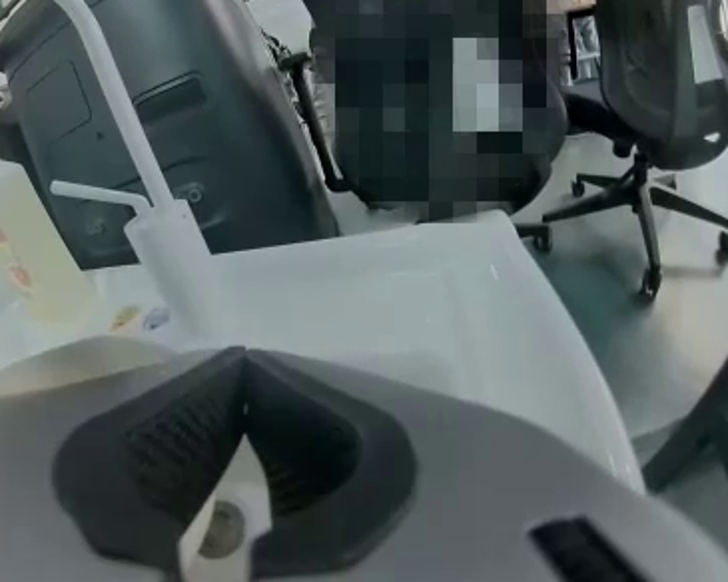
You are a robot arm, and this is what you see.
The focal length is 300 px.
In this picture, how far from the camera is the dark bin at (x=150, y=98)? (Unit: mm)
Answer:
308 mm
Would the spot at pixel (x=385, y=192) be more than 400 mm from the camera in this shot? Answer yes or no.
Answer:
yes
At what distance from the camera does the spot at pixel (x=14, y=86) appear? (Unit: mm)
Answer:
223 mm
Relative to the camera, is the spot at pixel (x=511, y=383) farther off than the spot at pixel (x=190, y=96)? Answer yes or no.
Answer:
no
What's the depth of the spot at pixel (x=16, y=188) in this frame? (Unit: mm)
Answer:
181 mm
